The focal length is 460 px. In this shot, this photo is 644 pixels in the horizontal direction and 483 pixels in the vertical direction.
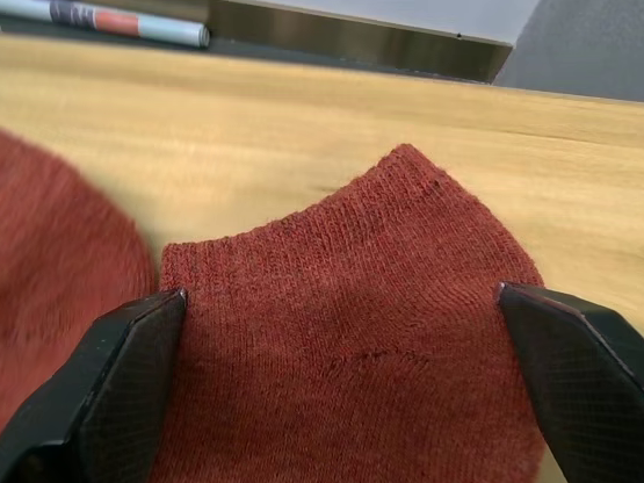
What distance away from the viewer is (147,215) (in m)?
0.132

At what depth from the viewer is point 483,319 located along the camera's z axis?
98 mm

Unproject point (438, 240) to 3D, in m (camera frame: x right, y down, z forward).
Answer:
(0.028, 0.000, 0.111)

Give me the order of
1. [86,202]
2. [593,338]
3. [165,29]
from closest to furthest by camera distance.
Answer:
[593,338] → [86,202] → [165,29]

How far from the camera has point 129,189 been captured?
0.136 meters

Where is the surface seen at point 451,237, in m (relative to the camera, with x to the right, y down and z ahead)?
(0.031, -0.001, 0.111)

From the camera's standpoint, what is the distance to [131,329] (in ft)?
0.236

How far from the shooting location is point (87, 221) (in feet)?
0.390

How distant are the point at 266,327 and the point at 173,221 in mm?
53

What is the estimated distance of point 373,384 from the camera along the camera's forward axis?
9.6cm

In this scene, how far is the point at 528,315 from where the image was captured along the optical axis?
0.289 ft

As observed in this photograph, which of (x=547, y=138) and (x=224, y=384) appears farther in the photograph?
(x=547, y=138)

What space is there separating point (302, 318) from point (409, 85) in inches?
4.09

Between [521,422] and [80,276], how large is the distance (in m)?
0.107

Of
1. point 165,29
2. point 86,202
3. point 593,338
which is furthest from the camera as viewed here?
point 165,29

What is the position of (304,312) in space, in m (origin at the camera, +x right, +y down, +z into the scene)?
(-0.004, 0.016, 0.101)

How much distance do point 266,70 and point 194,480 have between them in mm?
132

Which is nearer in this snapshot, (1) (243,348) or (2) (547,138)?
(1) (243,348)

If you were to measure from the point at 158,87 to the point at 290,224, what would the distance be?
3.24 inches

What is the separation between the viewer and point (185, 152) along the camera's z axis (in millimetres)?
146

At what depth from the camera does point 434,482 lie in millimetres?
88

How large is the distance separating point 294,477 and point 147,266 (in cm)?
6.4

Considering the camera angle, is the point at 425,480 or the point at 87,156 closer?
the point at 425,480
